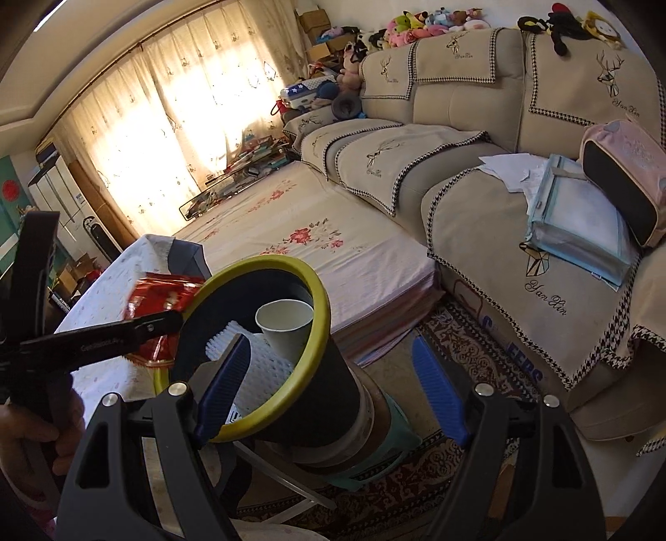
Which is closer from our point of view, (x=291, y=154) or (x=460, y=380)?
(x=460, y=380)

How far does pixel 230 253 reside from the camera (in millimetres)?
1455

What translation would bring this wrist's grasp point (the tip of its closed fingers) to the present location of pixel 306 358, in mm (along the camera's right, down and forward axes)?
(-21, 34, 71)

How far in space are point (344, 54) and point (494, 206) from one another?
215.8 cm

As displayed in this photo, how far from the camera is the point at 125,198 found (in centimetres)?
217.1

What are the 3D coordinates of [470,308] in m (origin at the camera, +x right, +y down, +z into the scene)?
(0.488, 0.126, 0.796)

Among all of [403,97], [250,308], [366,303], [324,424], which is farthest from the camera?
[403,97]

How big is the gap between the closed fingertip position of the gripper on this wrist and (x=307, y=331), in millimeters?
181

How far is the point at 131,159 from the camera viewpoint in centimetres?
199.9

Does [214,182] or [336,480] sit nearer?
[336,480]

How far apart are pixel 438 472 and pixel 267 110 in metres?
3.164

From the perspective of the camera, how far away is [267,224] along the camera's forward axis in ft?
5.093

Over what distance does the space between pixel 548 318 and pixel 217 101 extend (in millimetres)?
3066

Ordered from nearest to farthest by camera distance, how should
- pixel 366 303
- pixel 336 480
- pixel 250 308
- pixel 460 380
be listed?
pixel 460 380
pixel 250 308
pixel 336 480
pixel 366 303

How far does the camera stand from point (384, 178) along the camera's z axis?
915mm

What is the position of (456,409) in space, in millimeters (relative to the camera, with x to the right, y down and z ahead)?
(41, 44, 67)

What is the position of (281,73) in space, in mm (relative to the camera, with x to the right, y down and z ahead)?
(-540, -2181, 2151)

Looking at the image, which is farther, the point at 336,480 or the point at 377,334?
the point at 377,334

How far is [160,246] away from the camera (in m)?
0.474

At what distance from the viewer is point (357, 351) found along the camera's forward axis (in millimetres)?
890

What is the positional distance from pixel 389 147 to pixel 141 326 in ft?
3.561

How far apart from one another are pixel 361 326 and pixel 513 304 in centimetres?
49.2

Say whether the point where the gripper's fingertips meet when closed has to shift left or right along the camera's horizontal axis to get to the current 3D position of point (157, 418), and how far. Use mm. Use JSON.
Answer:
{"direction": "left", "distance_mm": 54}

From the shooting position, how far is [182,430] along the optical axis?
5.3cm

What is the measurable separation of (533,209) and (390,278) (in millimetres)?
550

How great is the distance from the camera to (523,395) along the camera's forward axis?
580mm

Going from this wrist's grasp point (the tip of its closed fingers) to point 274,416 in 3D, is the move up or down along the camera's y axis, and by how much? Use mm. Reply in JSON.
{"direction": "down", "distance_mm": 77}
